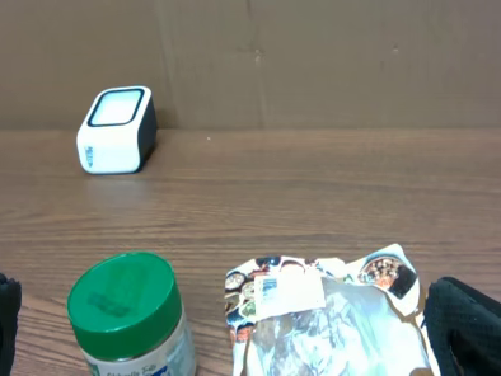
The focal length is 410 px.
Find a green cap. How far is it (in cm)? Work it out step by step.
Location: (123, 305)
Edges: (71, 324), (177, 288)
Size in the image = √((177 - 71)² + (324 - 288)²) = 112 px
Real size ≈ 6.2 cm
Depth = focal length × real size / size in the image = 410 × 6.2 / 112 = 22.7 cm
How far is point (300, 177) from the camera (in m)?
0.504
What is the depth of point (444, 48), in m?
0.533
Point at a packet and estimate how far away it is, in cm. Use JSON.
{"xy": [324, 314], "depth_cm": 27.4}
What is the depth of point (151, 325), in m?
0.230
